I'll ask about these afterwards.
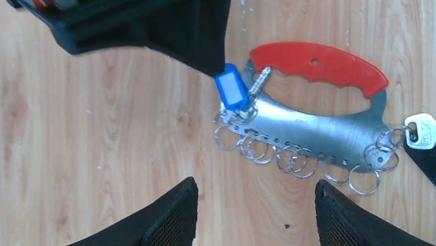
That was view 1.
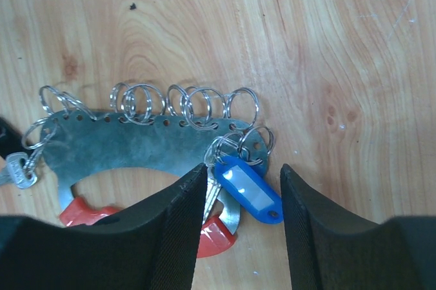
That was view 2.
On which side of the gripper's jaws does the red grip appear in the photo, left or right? left
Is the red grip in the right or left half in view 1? right
